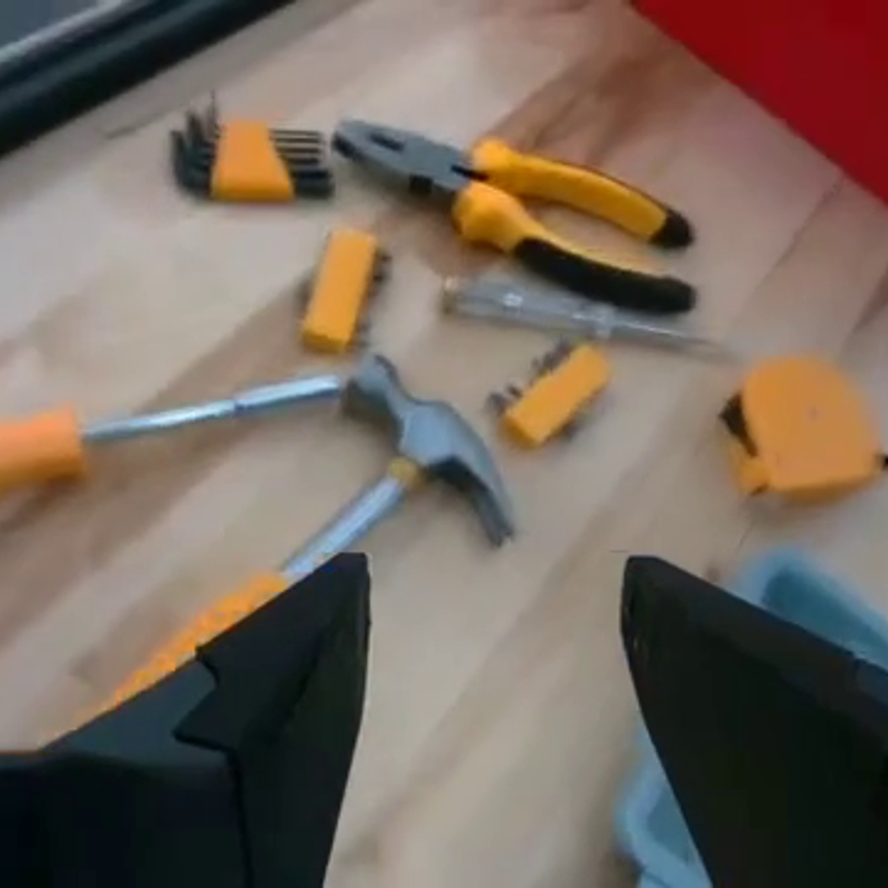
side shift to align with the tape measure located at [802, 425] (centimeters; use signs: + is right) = +13.2
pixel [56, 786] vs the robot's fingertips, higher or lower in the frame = lower
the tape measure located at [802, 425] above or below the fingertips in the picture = above
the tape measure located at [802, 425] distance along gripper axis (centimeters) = 20.1
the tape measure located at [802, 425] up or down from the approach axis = down
